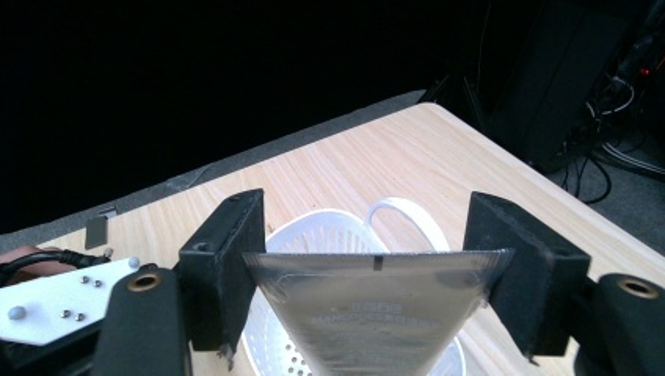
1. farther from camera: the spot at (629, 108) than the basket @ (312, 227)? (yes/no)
yes
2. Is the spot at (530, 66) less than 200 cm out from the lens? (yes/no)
yes
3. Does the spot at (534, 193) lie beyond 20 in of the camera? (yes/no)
no
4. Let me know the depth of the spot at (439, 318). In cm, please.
Its depth is about 7.6 cm.
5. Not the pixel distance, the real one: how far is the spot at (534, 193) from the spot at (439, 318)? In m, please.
Around 0.416 m, point to point.
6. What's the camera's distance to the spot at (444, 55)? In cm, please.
Around 130.4 cm.
